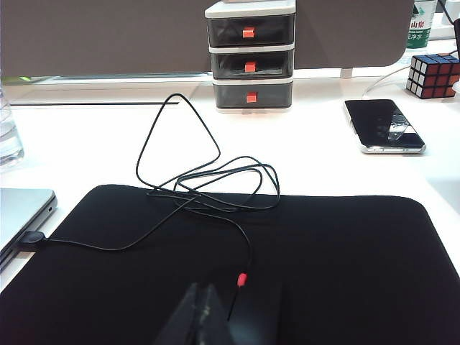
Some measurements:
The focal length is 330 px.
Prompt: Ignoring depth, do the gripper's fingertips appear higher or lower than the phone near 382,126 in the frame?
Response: Lower

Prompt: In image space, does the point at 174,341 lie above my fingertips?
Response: No

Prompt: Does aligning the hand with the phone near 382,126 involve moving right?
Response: Yes

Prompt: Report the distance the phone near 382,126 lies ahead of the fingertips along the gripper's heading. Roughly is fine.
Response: 14 in

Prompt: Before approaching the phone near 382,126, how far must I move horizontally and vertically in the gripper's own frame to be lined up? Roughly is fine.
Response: Right 8 in, then down 4 in

